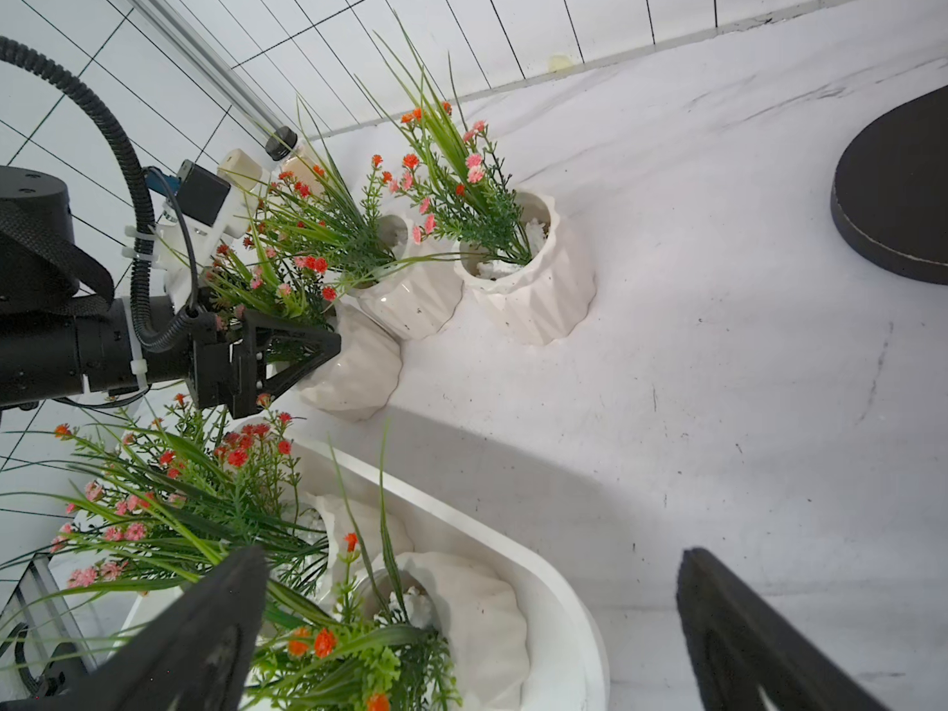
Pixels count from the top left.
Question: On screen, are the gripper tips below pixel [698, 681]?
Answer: no

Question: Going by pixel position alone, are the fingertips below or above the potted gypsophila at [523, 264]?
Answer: below

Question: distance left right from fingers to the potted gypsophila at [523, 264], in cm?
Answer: right: 3 cm

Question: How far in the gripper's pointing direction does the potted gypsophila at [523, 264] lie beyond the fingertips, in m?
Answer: 0.23 m

